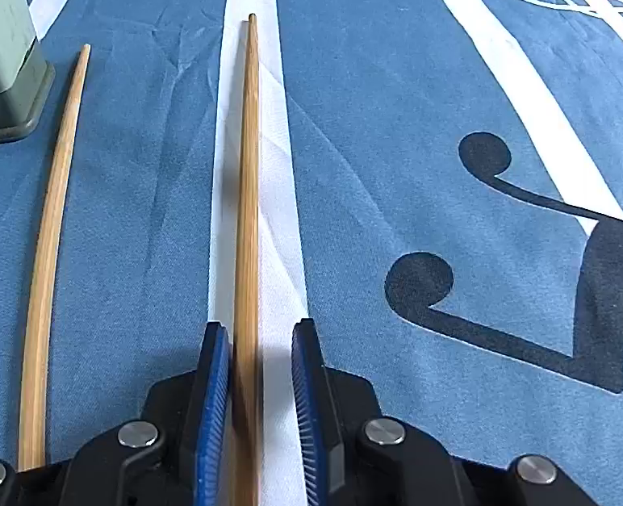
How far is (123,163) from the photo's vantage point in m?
0.174

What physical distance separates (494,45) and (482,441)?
20.9cm

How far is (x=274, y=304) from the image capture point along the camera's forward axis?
0.143 meters

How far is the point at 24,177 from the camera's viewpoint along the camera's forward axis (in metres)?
0.168

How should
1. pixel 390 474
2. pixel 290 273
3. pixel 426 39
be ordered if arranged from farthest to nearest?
pixel 426 39 → pixel 290 273 → pixel 390 474

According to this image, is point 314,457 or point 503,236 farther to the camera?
point 503,236

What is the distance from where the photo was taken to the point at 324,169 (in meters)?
0.177

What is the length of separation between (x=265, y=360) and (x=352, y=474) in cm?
6.1

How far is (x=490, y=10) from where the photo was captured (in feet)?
0.882

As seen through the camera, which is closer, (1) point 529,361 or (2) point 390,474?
(2) point 390,474

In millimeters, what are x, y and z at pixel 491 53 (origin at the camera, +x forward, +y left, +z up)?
(237, -97, 103)

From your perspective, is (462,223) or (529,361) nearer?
(529,361)

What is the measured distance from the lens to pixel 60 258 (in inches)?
5.80

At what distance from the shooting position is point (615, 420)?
12.3 cm

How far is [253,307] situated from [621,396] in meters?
0.117

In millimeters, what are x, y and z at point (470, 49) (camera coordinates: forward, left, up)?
(237, -85, 104)

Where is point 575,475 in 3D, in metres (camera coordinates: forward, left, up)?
(0.114, -0.074, -0.062)

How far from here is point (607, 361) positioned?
0.135 m

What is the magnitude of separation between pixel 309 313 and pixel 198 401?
0.058 metres

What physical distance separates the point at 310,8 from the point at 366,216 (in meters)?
0.151

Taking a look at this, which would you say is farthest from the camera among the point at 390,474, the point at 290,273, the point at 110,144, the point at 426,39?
the point at 426,39

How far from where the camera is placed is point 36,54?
0.191 meters

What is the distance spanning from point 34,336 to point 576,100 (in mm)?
253
